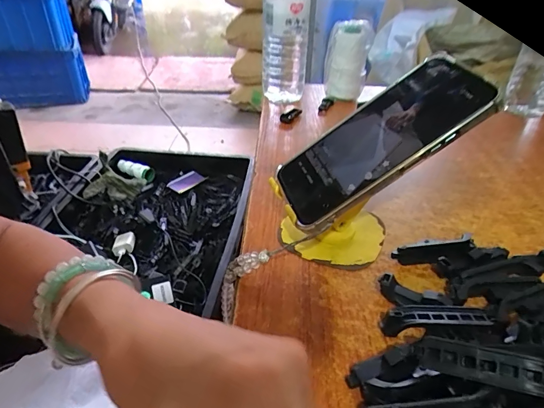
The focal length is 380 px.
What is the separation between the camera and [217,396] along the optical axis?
128 millimetres

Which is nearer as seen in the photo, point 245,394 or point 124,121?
point 245,394

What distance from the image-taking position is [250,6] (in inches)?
65.82

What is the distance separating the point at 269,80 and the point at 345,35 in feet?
0.442

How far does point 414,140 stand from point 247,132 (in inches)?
62.72

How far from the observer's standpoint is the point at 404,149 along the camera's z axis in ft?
0.879

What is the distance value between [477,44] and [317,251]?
95.4cm

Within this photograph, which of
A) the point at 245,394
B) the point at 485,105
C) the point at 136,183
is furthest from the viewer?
the point at 136,183

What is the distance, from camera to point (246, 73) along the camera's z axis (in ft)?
6.202

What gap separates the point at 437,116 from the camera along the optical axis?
271 mm

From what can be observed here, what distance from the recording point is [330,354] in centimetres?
24.8

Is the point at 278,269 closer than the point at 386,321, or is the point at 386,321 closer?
the point at 386,321

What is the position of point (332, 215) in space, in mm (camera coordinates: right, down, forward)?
(43, 8, 271)

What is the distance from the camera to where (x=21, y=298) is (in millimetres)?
254

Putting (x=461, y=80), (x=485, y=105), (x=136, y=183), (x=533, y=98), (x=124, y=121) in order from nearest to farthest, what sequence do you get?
(x=485, y=105) → (x=461, y=80) → (x=533, y=98) → (x=136, y=183) → (x=124, y=121)

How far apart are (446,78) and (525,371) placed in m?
0.207

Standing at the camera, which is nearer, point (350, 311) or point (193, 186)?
point (350, 311)

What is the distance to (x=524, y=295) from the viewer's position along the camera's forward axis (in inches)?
10.79

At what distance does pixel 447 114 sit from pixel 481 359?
0.162 metres

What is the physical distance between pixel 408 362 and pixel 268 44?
488 mm

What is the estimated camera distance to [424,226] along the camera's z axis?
0.367 m

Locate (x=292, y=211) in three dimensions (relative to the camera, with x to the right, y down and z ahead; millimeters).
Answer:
(15, 6, 288)

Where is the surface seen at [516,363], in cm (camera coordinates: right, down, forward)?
(12.9, 8.4, 19.8)
